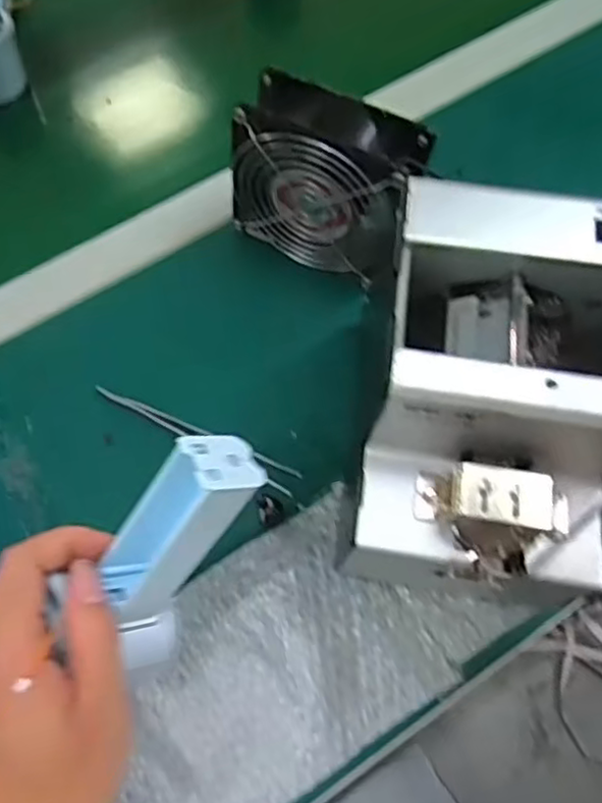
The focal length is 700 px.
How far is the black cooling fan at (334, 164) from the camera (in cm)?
46.8
